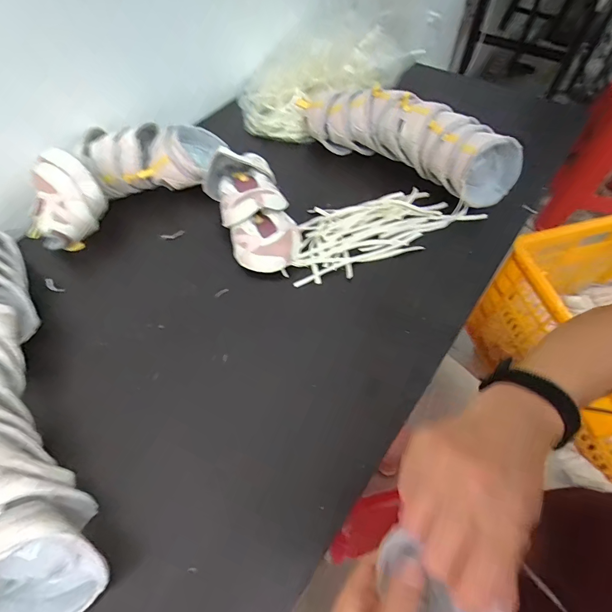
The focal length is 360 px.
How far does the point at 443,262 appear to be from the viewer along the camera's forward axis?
0.503 metres

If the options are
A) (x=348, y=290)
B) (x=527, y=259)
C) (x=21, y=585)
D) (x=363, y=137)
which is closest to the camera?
(x=21, y=585)

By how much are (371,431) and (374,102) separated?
497 mm

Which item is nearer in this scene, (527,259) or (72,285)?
(72,285)

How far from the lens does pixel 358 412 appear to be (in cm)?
39.1

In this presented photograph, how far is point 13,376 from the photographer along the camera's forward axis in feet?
1.272

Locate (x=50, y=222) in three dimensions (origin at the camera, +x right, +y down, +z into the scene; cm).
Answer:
(-33.9, -11.1, 48.3)

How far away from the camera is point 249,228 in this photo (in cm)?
47.7

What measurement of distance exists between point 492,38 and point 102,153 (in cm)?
208.1

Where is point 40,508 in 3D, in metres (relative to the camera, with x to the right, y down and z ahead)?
(-0.217, 0.166, 0.299)

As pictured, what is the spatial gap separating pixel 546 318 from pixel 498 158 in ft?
1.013

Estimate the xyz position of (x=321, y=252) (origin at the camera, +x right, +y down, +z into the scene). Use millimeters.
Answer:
(22, -75, 510)

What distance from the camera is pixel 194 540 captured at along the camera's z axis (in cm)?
33.5

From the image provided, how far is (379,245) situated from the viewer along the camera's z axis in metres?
0.512

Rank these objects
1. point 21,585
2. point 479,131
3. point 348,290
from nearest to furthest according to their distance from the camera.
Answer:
point 21,585 < point 348,290 < point 479,131

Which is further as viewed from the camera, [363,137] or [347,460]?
[363,137]

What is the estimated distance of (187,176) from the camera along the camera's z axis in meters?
0.561

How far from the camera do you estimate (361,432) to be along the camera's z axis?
0.386 meters

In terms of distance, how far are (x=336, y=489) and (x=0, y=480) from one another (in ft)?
0.953

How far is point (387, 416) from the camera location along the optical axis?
0.382 m

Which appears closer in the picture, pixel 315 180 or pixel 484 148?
pixel 484 148

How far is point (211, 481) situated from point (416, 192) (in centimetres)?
47.8

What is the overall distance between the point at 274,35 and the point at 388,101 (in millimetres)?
431
